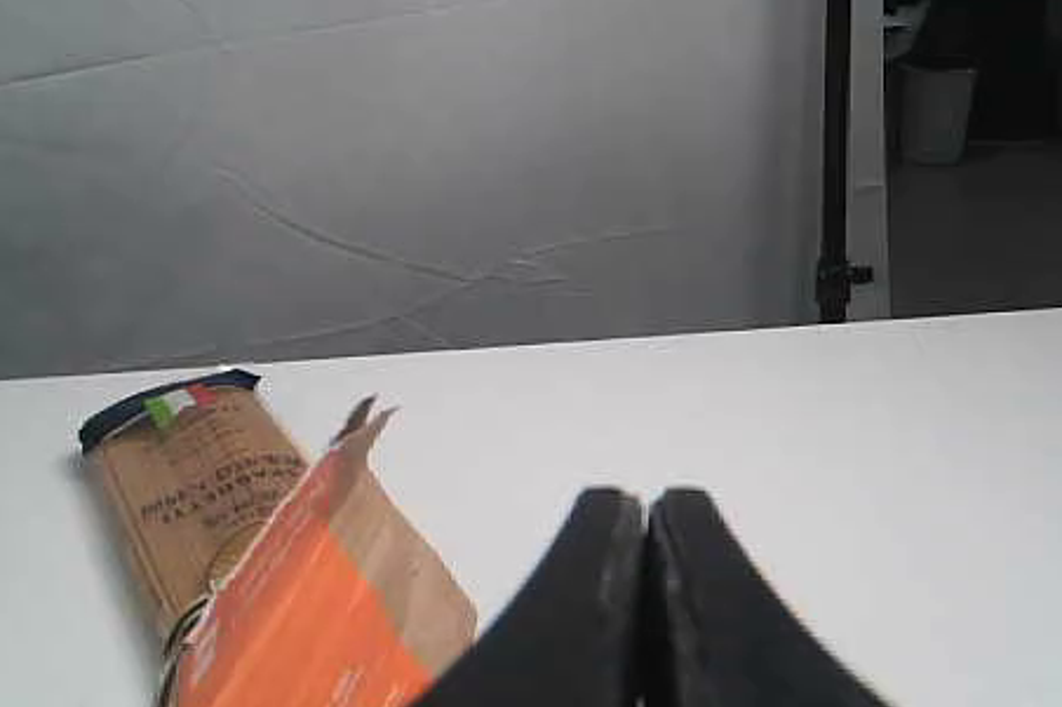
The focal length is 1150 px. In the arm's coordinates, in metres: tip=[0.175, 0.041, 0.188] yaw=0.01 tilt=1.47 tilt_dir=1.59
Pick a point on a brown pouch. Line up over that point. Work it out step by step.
Brown pouch: at (287, 670)
Going straight down, the gripper lands: below the picture
Offset right in the picture ≈ -0.066 m
Offset up in the picture ≈ 0.071 m
Picture right, in the arm's axes = (cos(yaw), sin(yaw)) = (cos(0.01), sin(0.01)) = (1.000, 0.010)
Picture up, in the arm's axes = (-sin(yaw), cos(yaw)) = (-0.010, 1.000)
Move = offset right × picture right + offset up × picture up = -0.066 × (1.000, 0.010) + 0.071 × (-0.010, 1.000) = (-0.067, 0.070) m
New position = tip + move = (0.175, 0.041) + (-0.067, 0.070) = (0.108, 0.111) m
Length of the move = √((-0.067)² + 0.070²) = 0.097 m
Lined up to begin with (within 0.02 m)? 0.097 ≥ 0.02, so no
